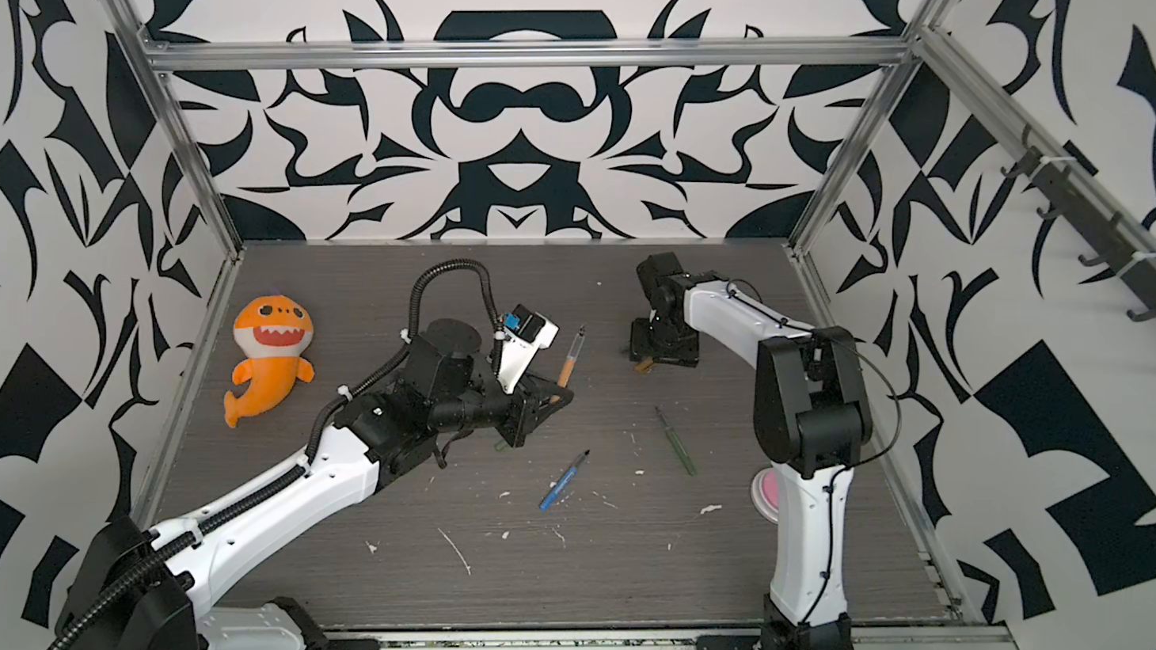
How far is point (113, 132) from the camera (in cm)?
90.8
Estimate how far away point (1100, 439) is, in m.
0.659
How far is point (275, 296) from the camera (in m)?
1.039
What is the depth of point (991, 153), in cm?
83.1
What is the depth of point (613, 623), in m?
0.801
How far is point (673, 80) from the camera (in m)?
1.028
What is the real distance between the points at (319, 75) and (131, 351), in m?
0.543
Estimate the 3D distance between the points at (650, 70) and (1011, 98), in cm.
48.9
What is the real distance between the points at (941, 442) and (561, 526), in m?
0.593
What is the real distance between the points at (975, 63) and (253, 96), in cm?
111.0
